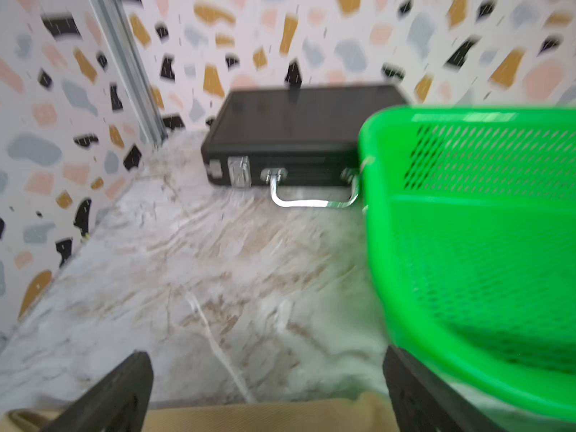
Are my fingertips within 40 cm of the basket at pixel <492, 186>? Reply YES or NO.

YES

